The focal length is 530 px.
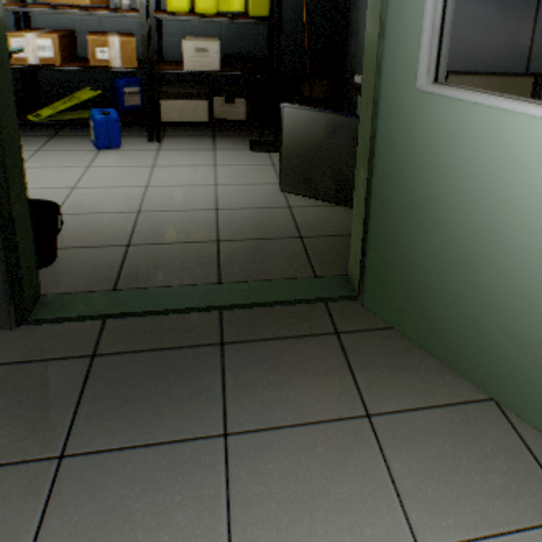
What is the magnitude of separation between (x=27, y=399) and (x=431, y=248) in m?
1.57

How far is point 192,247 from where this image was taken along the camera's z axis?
3.17 metres

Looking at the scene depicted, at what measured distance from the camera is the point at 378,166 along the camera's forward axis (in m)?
2.19

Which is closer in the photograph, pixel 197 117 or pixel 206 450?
pixel 206 450

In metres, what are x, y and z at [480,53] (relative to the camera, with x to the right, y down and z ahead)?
(0.93, -0.96, 2.11)

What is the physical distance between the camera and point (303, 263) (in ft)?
9.81

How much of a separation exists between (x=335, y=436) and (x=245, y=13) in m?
4.11

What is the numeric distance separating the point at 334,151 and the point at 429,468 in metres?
2.10

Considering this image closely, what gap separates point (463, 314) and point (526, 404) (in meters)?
0.37

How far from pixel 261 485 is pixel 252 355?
62cm

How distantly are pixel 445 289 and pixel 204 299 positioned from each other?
1.15 metres

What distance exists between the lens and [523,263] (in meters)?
1.70

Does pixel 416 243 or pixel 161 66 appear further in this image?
pixel 161 66

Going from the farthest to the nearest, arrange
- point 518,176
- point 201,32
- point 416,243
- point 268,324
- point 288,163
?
point 201,32, point 288,163, point 268,324, point 416,243, point 518,176

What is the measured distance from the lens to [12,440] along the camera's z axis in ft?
6.41

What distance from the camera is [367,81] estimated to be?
224 centimetres

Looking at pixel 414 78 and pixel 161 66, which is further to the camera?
pixel 161 66

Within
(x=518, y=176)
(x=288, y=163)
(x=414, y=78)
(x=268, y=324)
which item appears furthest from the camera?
(x=288, y=163)

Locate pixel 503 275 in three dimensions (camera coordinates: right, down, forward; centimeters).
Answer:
(82, 1, 178)

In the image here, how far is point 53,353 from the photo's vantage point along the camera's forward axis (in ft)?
7.67

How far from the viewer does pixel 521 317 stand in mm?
1770

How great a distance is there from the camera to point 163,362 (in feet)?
7.47

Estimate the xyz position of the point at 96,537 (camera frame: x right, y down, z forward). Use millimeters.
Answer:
(-448, 688, 1648)
